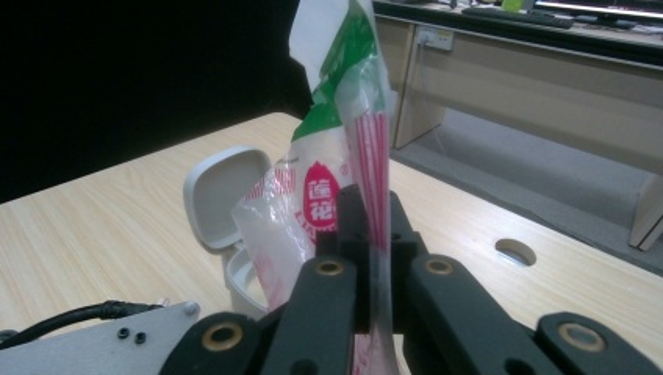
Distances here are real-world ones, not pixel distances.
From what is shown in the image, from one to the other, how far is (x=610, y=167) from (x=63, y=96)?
252.2 cm

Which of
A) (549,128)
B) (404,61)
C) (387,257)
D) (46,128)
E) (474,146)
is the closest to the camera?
(387,257)

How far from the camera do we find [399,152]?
1.99 m

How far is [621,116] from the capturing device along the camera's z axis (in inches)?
50.78

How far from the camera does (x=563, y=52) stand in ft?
4.34

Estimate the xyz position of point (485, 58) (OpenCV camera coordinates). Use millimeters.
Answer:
(697, -582, 1524)

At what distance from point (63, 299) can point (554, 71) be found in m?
1.68

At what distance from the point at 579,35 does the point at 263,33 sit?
43.33 inches

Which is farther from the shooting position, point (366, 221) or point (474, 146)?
point (474, 146)

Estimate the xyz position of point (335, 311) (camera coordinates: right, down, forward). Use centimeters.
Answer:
(0.1, 2.1, 5.8)

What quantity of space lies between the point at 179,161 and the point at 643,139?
1601 mm

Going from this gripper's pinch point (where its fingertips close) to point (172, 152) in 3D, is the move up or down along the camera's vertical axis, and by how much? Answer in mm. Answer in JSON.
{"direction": "up", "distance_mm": 68}

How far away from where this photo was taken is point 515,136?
2240 mm

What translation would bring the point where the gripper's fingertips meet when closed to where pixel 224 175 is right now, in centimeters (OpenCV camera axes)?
(-8.6, -1.5, 13.3)

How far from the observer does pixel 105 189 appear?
49.2 cm

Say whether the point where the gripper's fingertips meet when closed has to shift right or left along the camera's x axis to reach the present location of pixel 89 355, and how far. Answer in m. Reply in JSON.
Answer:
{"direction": "left", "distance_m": 0.107}

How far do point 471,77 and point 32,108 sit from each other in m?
1.60

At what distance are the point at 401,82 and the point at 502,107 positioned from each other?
507 mm

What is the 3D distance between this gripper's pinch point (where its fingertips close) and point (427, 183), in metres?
0.47

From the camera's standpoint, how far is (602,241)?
145.6cm

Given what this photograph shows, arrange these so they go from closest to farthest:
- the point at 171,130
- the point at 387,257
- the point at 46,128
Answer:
1. the point at 387,257
2. the point at 46,128
3. the point at 171,130

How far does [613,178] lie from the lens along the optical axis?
6.135 feet

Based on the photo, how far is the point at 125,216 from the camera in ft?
1.47

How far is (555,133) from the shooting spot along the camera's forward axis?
1.48 metres

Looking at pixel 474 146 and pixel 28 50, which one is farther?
pixel 474 146

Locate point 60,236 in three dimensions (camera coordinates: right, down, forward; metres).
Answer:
(-0.332, 0.061, 0.414)

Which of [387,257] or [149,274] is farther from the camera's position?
[149,274]
